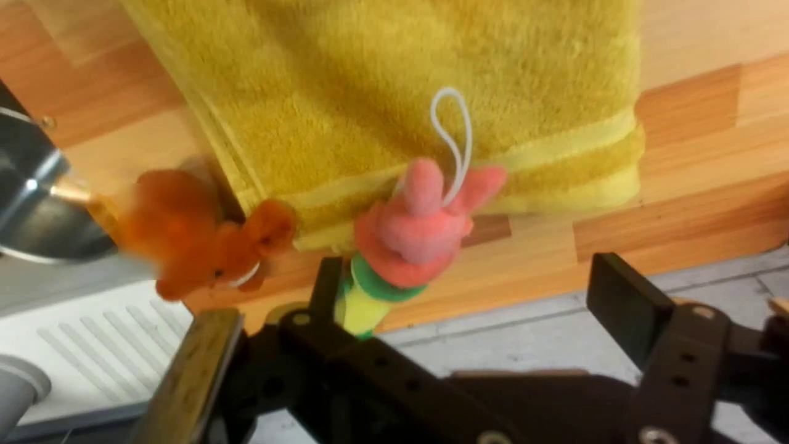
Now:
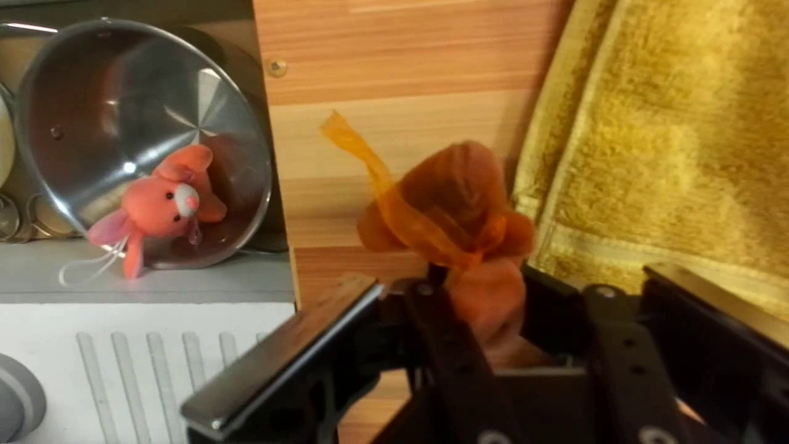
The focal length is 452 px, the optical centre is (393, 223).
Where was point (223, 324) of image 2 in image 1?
[124, 300]
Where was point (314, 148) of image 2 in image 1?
[106, 172]
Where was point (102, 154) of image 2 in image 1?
out of view
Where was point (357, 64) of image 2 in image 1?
[98, 105]
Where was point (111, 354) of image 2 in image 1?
[66, 337]
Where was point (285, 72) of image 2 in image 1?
[52, 125]
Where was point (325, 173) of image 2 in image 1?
[124, 187]
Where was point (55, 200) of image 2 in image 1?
out of view
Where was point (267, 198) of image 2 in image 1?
hidden
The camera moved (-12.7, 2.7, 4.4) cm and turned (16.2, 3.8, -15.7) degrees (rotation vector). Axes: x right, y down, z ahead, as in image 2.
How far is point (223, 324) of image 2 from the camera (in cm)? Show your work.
In image 1: (124, 300)
Lens distortion: small
With the camera's turn undone = (124, 300) rotated by (-16.2, -3.8, 15.7) degrees = (30, 354)
Parallax in x = 30 - 223 = -193 px
Pixels from centre = 30 - 393 = -363 px
Depth = (focal length * move right - pixels from centre * move ahead) / parallax = (452 * (-12.7) - (-363) * 4.4) / (-193) = (-5740.4 - (-1597.2)) / (-193) = -4143.2 / (-193) = 21.5 cm
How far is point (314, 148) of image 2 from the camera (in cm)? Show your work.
In image 1: (106, 172)
Lens distortion: small
With the camera's turn undone = (106, 172) rotated by (-16.2, -3.8, 15.7) degrees = (76, 217)
Parallax in x = 76 - 314 = -238 px
Pixels from centre = 76 - 393 = -317 px
Depth = (focal length * move right - pixels from centre * move ahead) / parallax = (452 * (-12.7) - (-317) * 4.4) / (-238) = (-5740.4 - (-1394.8)) / (-238) = -4345.6 / (-238) = 18.3 cm
